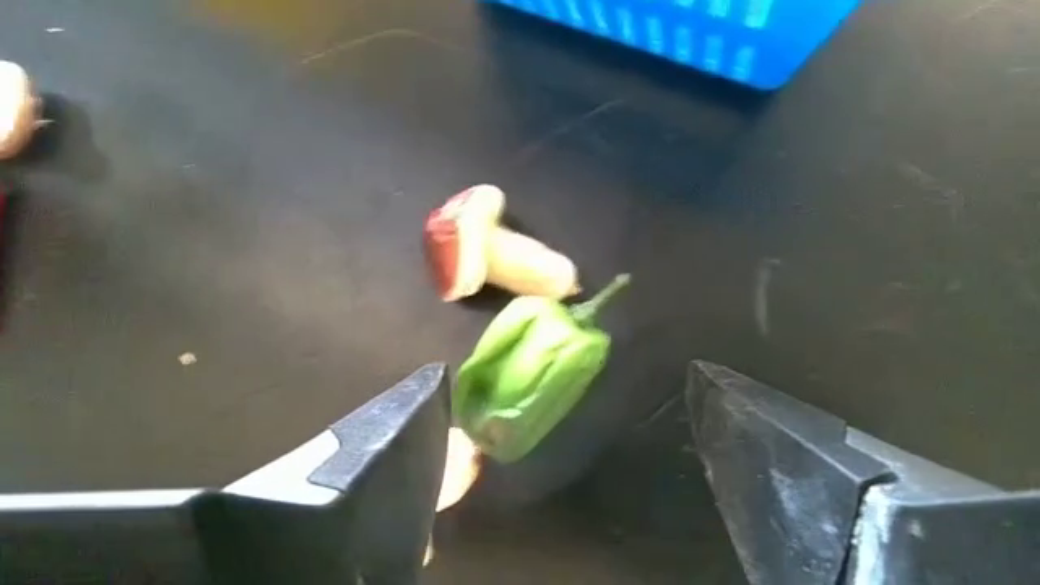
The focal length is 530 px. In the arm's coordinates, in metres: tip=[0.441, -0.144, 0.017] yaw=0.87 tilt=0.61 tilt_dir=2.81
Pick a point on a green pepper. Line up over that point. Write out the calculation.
Green pepper: pixel (530, 374)
Spot straight below the gripper: (581, 383)
Gap right in the image ≈ -0.011 m
Gap up in the image ≈ 0.002 m
Image right, in the arm's axes = (cos(yaw), sin(yaw)) = (cos(0.87), sin(0.87)) = (0.645, 0.764)
Image up, in the arm's axes = (-sin(yaw), cos(yaw)) = (-0.764, 0.645)
Move = gap right × image right + gap up × image up = -0.011 × (0.645, 0.764) + 0.002 × (-0.764, 0.645) = (-0.009, -0.007) m
Goal = tip + move = (0.441, -0.144) + (-0.009, -0.007) = (0.432, -0.151) m
Distance to move = √((-0.009)² + (-0.007)²) = 0.011 m
Lined up already (within 0.02 m)? 0.011 < 0.02, so yes
